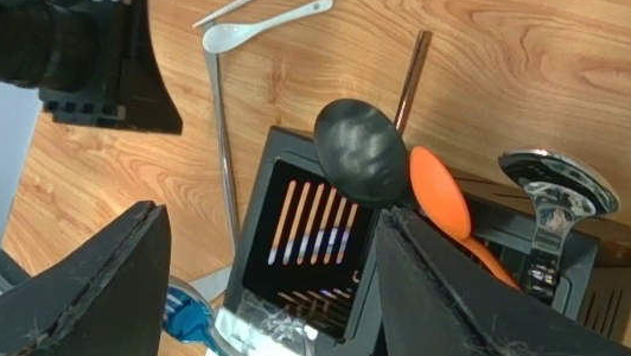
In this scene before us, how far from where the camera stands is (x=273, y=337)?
0.41m

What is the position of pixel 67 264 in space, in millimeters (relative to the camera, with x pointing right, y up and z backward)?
(-35, -12, -107)

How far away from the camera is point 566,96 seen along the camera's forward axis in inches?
18.12

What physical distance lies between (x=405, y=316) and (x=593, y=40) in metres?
0.38

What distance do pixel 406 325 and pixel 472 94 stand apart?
15.76 inches

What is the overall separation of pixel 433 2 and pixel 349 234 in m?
0.17

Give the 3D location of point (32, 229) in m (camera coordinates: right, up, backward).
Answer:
(-0.304, -0.055, -0.810)

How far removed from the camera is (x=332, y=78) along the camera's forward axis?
57.0cm

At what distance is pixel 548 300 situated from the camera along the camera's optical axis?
328 mm

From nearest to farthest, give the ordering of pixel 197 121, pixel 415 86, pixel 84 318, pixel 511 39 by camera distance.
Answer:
pixel 84 318, pixel 511 39, pixel 415 86, pixel 197 121

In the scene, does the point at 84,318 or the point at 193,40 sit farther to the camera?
the point at 193,40

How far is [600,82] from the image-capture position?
0.45 m

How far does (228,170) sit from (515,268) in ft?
1.02

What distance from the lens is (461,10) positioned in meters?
0.51

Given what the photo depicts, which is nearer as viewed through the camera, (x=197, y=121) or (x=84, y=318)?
(x=84, y=318)

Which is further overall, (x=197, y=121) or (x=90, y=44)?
(x=197, y=121)

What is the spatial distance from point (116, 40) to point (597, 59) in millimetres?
304

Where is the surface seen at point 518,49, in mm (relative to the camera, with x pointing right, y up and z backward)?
(126, 81, -481)

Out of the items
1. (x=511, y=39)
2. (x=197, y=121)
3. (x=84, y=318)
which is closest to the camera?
(x=84, y=318)

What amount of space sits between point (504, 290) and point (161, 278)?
0.07m

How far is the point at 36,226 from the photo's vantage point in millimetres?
804

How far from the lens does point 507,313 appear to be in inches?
3.59

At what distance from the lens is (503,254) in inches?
14.41
